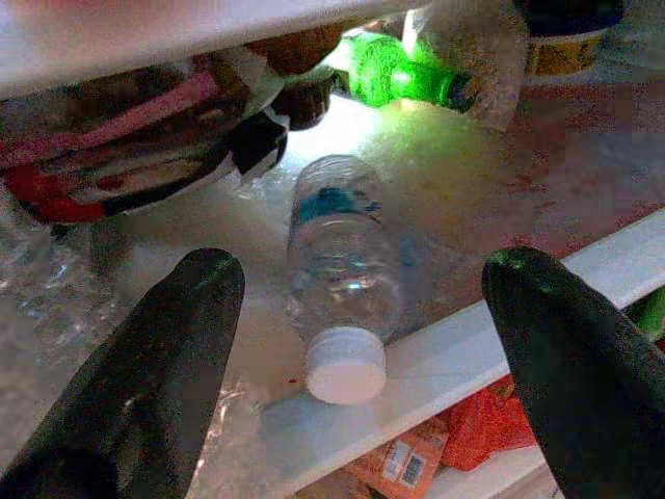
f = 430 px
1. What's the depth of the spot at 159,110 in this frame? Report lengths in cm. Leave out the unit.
27.5
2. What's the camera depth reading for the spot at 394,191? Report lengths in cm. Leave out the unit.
31.6
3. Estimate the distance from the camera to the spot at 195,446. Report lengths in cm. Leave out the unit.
7.2
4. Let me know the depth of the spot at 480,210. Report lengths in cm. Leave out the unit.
28.7
